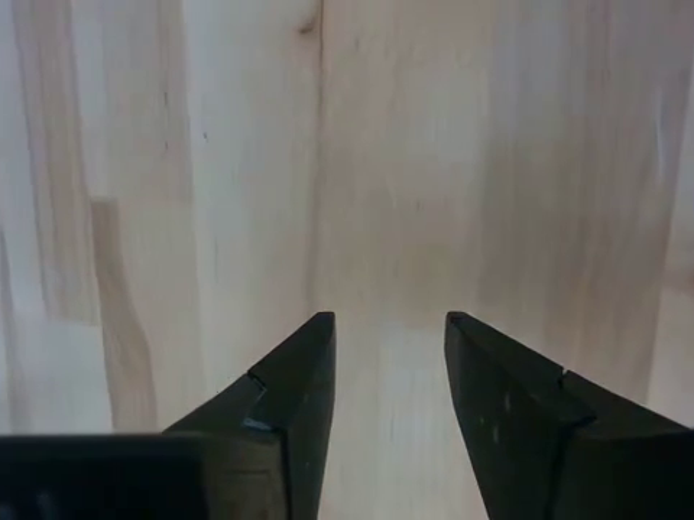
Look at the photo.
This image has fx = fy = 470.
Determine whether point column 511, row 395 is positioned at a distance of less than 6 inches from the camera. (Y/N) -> Y
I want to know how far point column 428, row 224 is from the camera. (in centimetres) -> 12.9 centimetres
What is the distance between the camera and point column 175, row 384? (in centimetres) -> 17.0 centimetres
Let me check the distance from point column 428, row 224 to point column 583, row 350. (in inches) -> 2.1 inches
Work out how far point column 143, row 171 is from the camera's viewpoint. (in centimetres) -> 15.7 centimetres
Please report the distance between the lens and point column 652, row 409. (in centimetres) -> 11.8 centimetres
